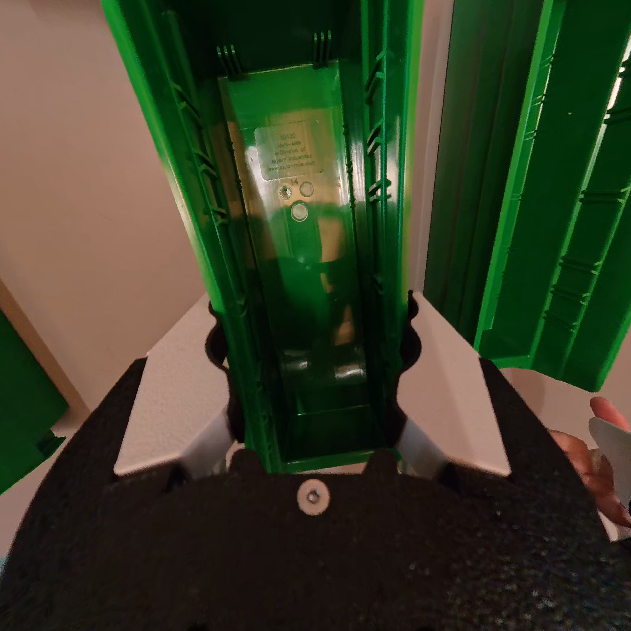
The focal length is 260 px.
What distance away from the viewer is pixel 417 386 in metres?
0.078

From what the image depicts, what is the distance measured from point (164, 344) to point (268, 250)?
103mm

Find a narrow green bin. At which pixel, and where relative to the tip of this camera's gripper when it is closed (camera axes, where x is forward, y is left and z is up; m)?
(293, 218), offset (0.020, 0.014, 0.049)

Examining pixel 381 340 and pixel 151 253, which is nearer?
pixel 381 340

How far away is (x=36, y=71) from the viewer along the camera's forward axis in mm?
180

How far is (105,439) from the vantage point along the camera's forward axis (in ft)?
0.207

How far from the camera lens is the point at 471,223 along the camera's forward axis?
0.171 meters

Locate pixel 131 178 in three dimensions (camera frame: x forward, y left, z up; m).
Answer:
(0.209, 0.146, 0.108)

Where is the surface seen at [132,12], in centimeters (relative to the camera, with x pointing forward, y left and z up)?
(8.4, 5.8, 9.6)

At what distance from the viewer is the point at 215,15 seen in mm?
118

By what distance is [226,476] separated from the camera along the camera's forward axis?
0.053 meters

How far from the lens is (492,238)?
15.0 centimetres

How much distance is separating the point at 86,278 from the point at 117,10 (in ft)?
0.734

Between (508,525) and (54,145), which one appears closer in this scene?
(508,525)

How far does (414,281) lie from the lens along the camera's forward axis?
26.1 centimetres

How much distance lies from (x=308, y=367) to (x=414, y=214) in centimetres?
16.3

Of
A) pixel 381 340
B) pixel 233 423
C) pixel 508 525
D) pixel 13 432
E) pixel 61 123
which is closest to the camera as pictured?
pixel 508 525

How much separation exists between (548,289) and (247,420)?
0.254 m
